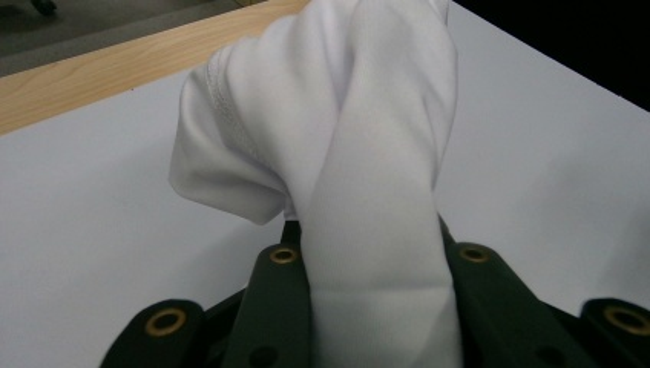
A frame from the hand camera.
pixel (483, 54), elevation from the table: 0.0in
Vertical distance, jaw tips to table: 3.9in
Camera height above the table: 7.6in
